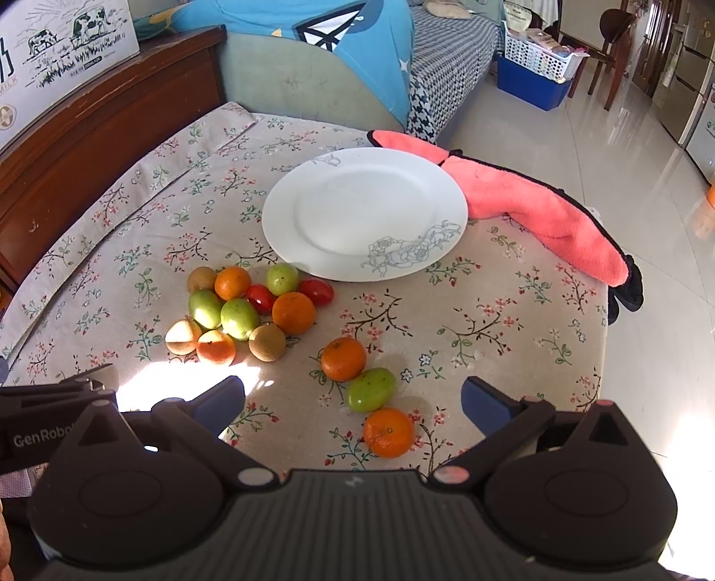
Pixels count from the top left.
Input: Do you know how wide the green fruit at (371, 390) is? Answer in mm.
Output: Maybe 26 mm.
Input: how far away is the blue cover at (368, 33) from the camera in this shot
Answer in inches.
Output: About 12.9 in.
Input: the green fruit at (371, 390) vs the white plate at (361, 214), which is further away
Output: The white plate, by depth.
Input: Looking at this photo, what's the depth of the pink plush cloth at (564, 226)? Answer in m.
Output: That's 0.289 m.
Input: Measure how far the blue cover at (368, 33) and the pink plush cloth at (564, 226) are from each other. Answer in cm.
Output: About 33.7 cm.
